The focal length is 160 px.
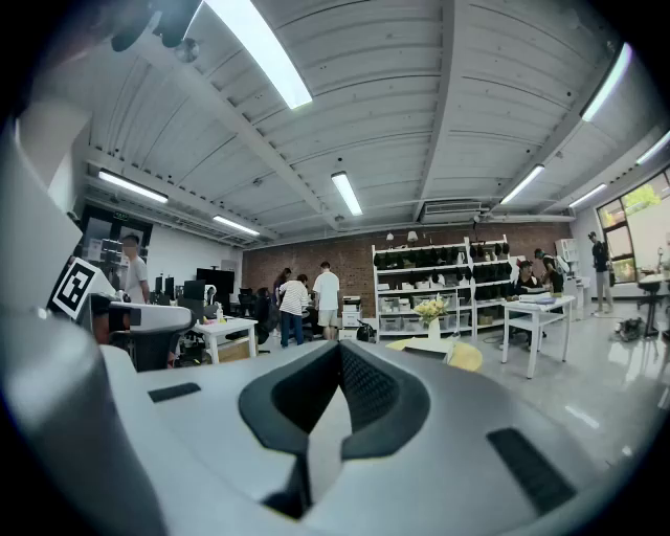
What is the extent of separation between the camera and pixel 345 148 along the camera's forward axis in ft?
5.72

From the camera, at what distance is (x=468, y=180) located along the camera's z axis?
85.65 inches

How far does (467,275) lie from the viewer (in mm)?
2570

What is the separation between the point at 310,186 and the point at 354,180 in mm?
760

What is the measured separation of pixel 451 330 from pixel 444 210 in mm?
2347

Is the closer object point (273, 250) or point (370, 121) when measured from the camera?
point (370, 121)

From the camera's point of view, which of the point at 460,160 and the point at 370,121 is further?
the point at 460,160

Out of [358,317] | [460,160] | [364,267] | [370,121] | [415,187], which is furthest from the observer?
[364,267]

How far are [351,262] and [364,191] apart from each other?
1.80m

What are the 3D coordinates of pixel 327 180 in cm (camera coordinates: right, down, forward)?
(-21.7, -137.2, 239.9)

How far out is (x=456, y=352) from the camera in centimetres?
71.5

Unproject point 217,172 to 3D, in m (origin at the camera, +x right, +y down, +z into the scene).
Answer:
(-1.861, -1.397, 1.828)

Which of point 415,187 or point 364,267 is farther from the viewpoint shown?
point 364,267

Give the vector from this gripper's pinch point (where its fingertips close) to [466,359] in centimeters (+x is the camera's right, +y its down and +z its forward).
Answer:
(66.6, 44.5, 51.6)

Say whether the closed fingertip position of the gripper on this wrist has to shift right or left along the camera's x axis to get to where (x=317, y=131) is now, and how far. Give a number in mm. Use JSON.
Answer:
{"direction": "left", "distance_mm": 251}

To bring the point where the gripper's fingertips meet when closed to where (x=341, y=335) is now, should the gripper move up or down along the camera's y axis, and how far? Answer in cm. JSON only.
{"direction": "down", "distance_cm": 134.4}

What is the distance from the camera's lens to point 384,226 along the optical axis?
3.73m

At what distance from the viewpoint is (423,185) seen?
2309 mm

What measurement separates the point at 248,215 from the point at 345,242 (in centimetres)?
248.9

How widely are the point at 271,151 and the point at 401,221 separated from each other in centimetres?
317.9

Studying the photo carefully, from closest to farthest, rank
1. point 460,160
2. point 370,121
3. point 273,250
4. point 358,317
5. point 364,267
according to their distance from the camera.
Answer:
point 370,121 → point 460,160 → point 358,317 → point 364,267 → point 273,250

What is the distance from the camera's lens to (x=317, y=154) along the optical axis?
183.0 cm

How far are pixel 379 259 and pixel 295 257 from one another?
248.2cm

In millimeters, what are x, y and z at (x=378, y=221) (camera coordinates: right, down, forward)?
(967, -1100, 3894)

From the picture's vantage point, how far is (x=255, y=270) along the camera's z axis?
15.999ft

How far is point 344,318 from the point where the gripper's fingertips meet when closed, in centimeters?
336.5

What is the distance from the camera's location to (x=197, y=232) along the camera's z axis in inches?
134.58
